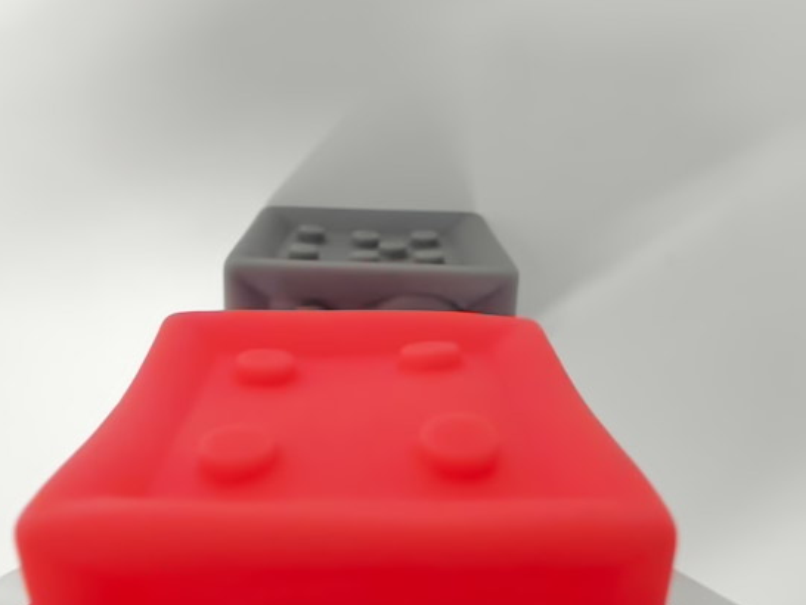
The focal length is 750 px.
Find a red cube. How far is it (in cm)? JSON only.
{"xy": [309, 484], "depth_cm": 6.6}
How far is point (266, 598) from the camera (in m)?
0.06
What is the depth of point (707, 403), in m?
0.20
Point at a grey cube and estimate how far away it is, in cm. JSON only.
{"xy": [300, 258], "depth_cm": 14.7}
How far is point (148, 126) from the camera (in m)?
0.18
